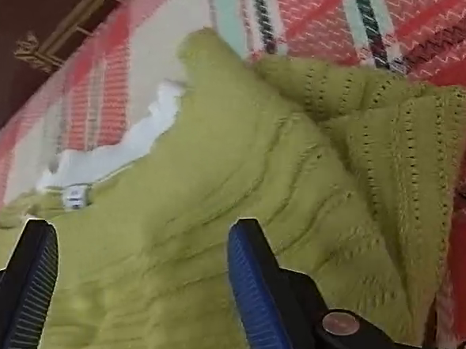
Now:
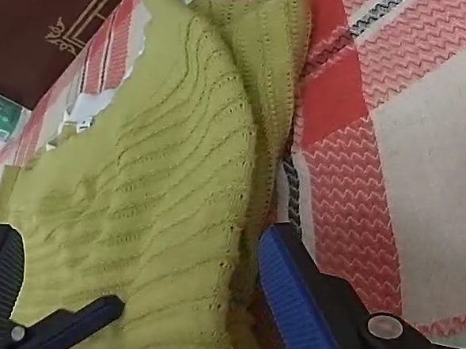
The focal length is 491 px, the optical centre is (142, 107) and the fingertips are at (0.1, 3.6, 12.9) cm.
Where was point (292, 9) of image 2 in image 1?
[453, 114]
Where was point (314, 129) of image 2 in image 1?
out of view
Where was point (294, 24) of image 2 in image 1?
[454, 139]
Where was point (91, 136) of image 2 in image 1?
[90, 221]
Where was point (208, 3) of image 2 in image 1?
[285, 70]
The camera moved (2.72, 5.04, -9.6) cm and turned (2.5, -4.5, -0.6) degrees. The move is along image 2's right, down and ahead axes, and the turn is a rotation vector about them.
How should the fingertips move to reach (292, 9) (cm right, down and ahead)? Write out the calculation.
In image 1: (453, 114)
Lens distortion: too large to triangulate
Depth by eye ≈ 20.1 cm
Right of the camera ≈ 6.4 cm
Down from the camera ≈ -4.2 cm
From the fingertips = (right, down, depth) − fingertips = (6.4, -4.2, 20.1) − (0.1, 3.6, 12.9) = (6.3, -7.8, 7.2) cm
Between the fingers? no
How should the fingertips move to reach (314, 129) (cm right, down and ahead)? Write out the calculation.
In image 1: out of view, so can't triangulate
Depth by eye ≈ 18.5 cm
Right of the camera ≈ 6.8 cm
Down from the camera ≈ 0.9 cm
From the fingertips = (right, down, depth) − fingertips = (6.8, 0.9, 18.5) − (0.1, 3.6, 12.9) = (6.7, -2.7, 5.6) cm
Between the fingers? no
